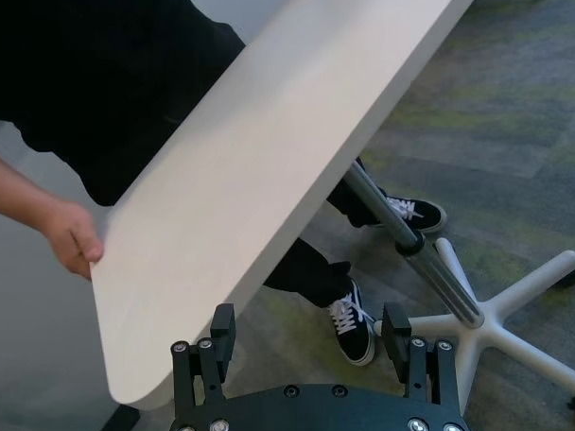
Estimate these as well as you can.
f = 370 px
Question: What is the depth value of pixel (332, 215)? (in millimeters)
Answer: approx. 1448 mm

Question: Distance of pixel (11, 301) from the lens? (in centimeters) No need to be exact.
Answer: approx. 122 cm

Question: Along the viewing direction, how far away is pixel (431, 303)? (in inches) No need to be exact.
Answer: approx. 39 in

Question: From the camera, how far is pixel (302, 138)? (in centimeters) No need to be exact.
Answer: approx. 26 cm

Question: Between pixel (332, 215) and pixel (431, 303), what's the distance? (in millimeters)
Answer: approx. 556 mm

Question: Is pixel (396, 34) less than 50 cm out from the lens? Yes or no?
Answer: yes

